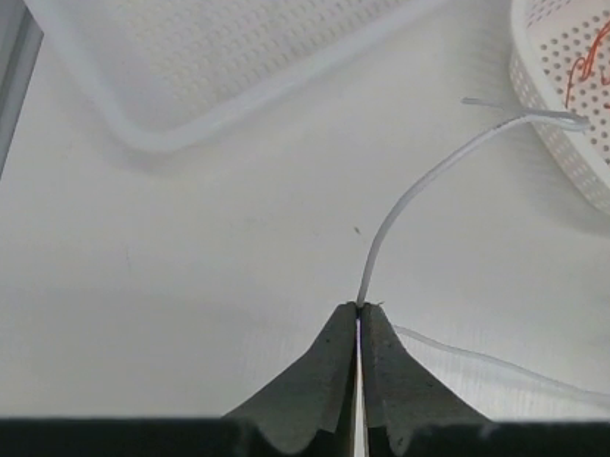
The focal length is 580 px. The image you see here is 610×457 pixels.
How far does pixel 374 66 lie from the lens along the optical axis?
51.6cm

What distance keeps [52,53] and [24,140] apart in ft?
0.27

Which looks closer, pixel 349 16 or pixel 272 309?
pixel 272 309

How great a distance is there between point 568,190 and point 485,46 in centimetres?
15.1

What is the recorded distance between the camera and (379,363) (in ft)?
0.32

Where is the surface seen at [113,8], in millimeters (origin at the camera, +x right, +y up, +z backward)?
(-169, 193, -529)

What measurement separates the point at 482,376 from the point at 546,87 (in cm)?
22.8

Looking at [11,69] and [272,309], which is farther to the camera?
[11,69]

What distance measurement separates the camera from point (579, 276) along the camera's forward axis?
465mm

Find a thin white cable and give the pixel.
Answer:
[402, 203]

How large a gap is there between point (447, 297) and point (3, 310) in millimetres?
361

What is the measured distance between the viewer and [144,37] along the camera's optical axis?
0.52 metres

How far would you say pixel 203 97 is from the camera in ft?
1.65

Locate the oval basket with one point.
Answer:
[538,49]

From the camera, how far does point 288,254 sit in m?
0.48

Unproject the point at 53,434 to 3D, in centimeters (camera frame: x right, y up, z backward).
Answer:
(-1.5, -1.2, -3.5)

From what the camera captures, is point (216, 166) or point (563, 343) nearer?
point (563, 343)

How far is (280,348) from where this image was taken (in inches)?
18.32

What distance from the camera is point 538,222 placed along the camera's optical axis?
18.79 inches
